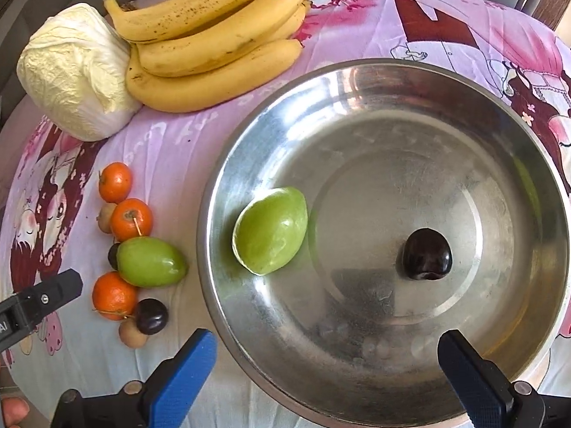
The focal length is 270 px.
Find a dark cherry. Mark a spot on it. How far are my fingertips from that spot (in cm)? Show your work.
Where the fingertips would meet: at (327, 325), depth ≈ 12.9 cm
Dark cherry: at (427, 259), depth ≈ 13.6 cm
Forward = object depth − fingertip depth = 13.6 − 12.9 = 0.7 cm
Right of the fingertips ≈ 5.4 cm
Down from the fingertips ≈ -3.3 cm
Total distance = √(forward² + right² + down²) = √(0.7² + 5.4² + (-3.3)²) = 6.4 cm
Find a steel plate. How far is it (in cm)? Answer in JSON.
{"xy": [276, 119], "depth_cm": 15.9}
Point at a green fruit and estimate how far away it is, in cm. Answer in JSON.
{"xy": [270, 231], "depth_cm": 13.9}
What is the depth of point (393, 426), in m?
0.12
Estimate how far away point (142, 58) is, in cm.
14.4
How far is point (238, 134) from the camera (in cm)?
15.1
